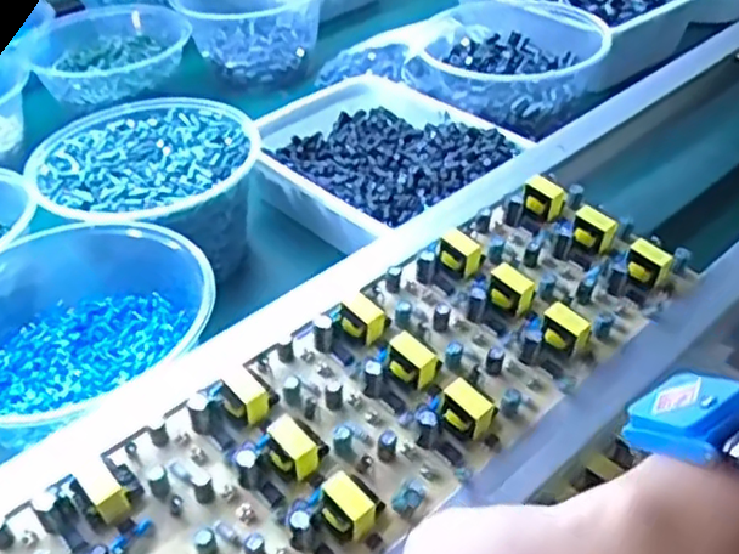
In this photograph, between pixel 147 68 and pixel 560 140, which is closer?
pixel 560 140

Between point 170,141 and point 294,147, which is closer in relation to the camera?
point 170,141

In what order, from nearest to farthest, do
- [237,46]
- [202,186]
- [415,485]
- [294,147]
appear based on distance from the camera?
1. [415,485]
2. [202,186]
3. [294,147]
4. [237,46]

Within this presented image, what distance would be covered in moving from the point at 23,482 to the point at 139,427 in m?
0.047

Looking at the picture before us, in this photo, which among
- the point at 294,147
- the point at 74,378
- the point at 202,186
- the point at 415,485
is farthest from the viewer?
the point at 294,147

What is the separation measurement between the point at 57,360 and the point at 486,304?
0.236 metres

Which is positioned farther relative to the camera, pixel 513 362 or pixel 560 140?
pixel 560 140

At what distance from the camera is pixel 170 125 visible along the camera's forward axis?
0.530 m

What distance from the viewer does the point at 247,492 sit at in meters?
0.311

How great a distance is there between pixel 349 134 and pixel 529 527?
42.9 cm

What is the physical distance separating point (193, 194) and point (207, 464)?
0.189 meters

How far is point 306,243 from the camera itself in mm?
549

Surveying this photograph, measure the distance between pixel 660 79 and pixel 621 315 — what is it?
23.5cm

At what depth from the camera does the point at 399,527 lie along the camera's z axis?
302 mm

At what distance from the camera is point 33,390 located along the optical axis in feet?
1.328

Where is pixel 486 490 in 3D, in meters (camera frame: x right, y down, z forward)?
(0.048, 0.088, 0.314)

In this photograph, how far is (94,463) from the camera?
299 millimetres

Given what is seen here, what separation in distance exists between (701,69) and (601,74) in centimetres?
13.4

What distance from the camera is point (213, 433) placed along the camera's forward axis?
329 millimetres

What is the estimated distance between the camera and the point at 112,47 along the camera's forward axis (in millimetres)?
699

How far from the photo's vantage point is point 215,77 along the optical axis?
0.731m

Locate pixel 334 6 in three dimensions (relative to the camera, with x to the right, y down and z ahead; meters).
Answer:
(-0.039, -0.303, 0.858)

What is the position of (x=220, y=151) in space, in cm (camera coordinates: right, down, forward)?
(-9.6, -8.1, 49.3)
